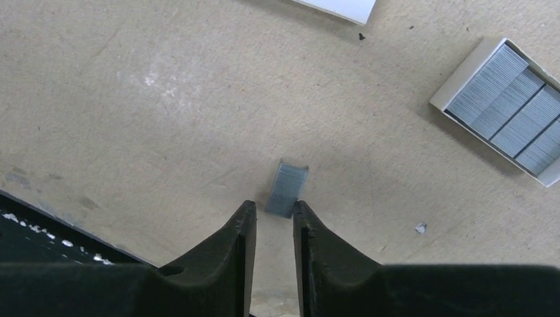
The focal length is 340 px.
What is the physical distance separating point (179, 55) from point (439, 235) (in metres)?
0.140

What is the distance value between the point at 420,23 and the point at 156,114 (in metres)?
0.111

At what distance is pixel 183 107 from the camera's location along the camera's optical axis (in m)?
0.142

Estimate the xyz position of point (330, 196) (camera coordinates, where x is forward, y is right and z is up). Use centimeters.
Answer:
(15.3, 2.3, -1.8)

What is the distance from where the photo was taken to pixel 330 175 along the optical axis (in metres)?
0.149

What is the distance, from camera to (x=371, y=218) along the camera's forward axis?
0.156 metres

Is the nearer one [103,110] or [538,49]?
[538,49]

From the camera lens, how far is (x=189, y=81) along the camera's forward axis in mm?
138

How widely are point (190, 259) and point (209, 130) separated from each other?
74 mm

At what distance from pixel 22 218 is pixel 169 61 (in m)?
0.119

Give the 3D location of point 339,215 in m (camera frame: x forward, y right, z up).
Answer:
(0.157, 0.028, -0.027)

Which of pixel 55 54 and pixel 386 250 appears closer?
pixel 55 54

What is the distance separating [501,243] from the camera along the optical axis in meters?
0.155

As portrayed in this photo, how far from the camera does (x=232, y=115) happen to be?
0.142 m

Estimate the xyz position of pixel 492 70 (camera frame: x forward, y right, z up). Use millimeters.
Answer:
(115, 72, 30)

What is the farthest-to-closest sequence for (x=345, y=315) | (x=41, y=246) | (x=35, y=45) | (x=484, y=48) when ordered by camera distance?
(x=41, y=246) → (x=35, y=45) → (x=484, y=48) → (x=345, y=315)

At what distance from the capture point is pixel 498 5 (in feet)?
0.390

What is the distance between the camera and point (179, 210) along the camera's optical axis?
16.3 centimetres

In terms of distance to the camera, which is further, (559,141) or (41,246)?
(41,246)

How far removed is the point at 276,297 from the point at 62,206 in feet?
0.399

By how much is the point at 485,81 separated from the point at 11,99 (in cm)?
19.3

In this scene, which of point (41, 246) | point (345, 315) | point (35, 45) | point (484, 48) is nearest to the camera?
point (345, 315)

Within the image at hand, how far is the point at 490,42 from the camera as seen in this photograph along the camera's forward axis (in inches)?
4.58
